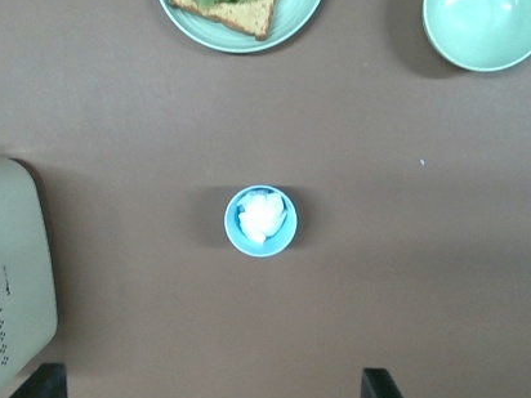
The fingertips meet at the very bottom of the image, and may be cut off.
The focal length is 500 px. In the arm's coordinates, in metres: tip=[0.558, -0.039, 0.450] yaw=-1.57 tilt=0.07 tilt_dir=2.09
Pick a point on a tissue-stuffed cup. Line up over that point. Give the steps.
Tissue-stuffed cup: pixel (260, 217)
Where the gripper would land: (259, 215)
Offset right in the picture ≈ 0.002 m
Offset up in the picture ≈ -0.003 m
Picture right, in the arm's axes = (cos(yaw), sin(yaw)) = (cos(-1.57), sin(-1.57)) = (0.001, -1.000)
Picture up, in the arm's axes = (-sin(yaw), cos(yaw)) = (1.000, 0.001)
Move = offset right × picture right + offset up × picture up = 0.002 × (0.001, -1.000) + (-0.003) × (1.000, 0.001) = (-0.003, -0.002) m
Target = tip + move = (0.558, -0.039) + (-0.003, -0.002) = (0.555, -0.041) m
Length of the move = √((-0.003)² + (-0.002)²) = 0.004 m
Lined up before moving (within 0.02 m)? 0.004 < 0.02, so yes
